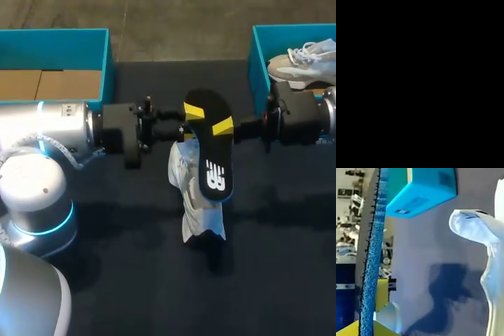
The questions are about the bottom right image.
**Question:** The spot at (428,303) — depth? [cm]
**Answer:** I'd say 55.2 centimeters.

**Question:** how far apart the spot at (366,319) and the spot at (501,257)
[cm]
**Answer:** Estimated: 19.6 centimeters.

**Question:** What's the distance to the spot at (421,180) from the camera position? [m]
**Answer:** 0.389 meters.

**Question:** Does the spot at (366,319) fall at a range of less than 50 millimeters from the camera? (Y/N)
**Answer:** N.

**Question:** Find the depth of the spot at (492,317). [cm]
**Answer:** It's roughly 21.8 centimeters from the lens.

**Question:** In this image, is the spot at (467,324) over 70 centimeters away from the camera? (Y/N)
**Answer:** N.

